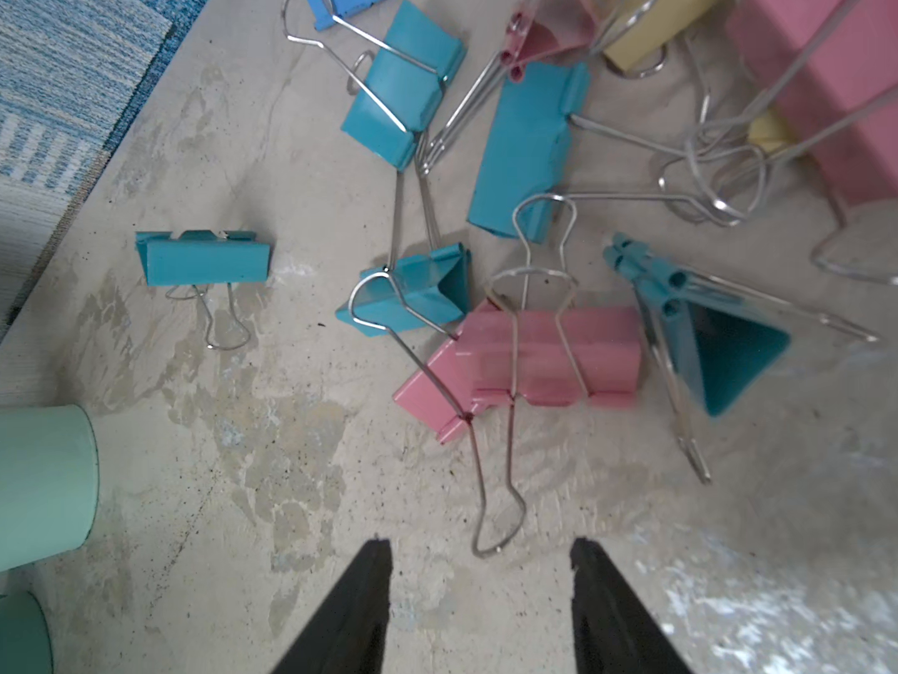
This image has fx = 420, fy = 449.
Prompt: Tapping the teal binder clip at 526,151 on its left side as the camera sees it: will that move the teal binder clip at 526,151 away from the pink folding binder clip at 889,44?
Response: no

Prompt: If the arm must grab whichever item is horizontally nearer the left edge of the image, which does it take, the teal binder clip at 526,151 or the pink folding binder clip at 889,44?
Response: the teal binder clip

